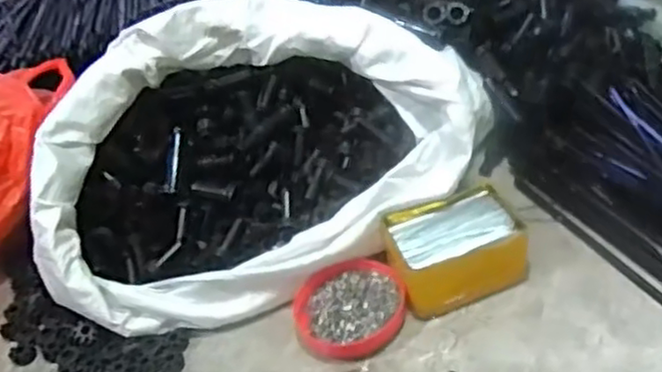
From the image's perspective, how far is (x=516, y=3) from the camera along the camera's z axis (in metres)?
0.766

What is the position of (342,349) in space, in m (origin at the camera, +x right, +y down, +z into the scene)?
(0.013, 0.132, 0.573)

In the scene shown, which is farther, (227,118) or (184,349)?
(227,118)

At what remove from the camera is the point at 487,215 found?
1.956ft

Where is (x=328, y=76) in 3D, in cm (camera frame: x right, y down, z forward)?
(0.1, -10.6, 67.5)

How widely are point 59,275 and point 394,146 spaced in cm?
29.1

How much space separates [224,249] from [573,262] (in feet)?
1.011

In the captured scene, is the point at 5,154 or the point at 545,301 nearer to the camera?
the point at 545,301

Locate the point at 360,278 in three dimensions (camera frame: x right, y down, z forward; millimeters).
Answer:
(28, 80, 609)

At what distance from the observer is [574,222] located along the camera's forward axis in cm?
62.3

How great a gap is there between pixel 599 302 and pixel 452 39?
1.061 ft

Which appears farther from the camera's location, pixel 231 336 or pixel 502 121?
pixel 502 121

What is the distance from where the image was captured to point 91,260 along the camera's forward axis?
2.078ft

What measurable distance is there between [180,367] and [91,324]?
88mm

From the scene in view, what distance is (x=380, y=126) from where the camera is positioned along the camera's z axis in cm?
63.7

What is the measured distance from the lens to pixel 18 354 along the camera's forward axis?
0.643m

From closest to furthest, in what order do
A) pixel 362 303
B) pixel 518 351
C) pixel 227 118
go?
pixel 518 351 < pixel 362 303 < pixel 227 118

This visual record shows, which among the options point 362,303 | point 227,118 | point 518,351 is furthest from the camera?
point 227,118

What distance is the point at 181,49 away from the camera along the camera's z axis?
2.126ft

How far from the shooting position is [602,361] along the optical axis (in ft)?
1.662

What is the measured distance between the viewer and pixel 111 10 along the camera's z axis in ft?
3.314

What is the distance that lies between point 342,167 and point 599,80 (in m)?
0.298

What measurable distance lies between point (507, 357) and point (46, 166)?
0.406m
